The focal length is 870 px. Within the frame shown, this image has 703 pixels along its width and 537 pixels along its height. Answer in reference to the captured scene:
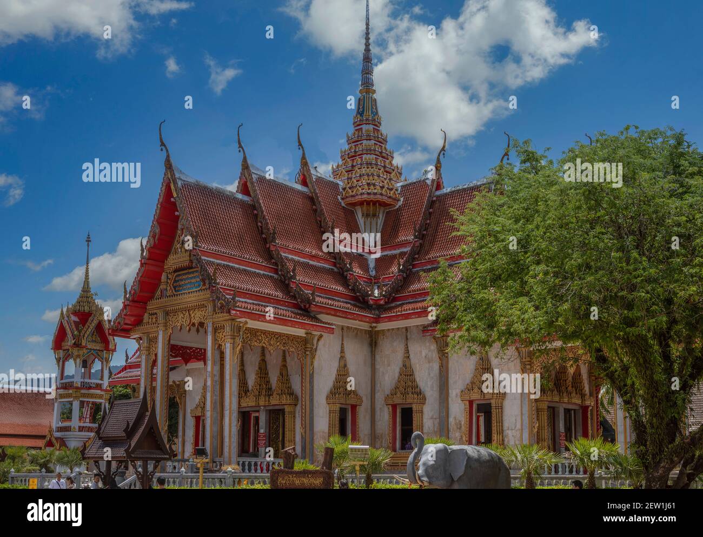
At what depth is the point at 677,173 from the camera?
17.4 meters

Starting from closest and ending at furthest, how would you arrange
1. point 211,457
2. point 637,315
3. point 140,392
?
point 637,315 → point 211,457 → point 140,392

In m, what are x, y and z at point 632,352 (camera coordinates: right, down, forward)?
(5.26, 1.58, 16.31)

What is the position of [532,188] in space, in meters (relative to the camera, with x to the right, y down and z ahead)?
(3.81, -1.68, 18.28)

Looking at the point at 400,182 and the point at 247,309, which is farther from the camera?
the point at 400,182

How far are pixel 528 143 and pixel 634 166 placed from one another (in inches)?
170

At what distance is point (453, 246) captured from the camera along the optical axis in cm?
2844

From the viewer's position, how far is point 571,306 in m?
15.5

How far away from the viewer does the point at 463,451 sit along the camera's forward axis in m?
11.9

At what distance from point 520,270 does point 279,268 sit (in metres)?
9.85

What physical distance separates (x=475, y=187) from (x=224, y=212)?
8.76 meters

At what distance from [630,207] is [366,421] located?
43.4 ft

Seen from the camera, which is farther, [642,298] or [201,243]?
[201,243]

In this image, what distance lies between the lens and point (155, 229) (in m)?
25.3

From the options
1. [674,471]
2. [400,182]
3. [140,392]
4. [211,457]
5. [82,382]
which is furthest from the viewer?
[82,382]

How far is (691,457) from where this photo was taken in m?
16.1

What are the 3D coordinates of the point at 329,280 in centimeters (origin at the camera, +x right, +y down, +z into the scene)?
(-71, 38, 2770)

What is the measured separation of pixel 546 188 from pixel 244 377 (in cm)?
1281

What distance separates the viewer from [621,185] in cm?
1566

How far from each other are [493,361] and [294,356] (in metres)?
5.78

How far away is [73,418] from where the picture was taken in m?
46.0

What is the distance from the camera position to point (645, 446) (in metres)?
17.0
